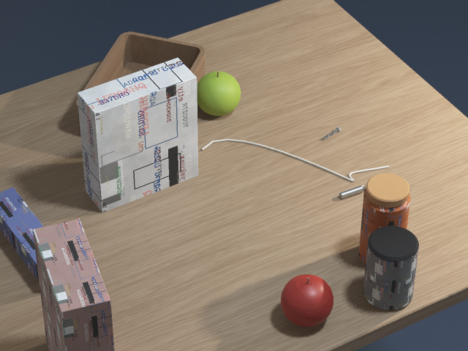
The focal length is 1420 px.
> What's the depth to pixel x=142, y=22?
Roughly 4.11 meters
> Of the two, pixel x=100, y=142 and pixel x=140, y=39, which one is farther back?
Pixel x=140, y=39
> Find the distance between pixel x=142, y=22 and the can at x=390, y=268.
Roughly 2.20 meters
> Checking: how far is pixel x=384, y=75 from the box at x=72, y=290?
Roughly 0.92 meters
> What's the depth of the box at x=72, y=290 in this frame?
Roughly 1.82 meters
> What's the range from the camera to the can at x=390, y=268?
Roughly 2.04 meters
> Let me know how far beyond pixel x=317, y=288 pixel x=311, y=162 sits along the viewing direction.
Roughly 0.31 meters
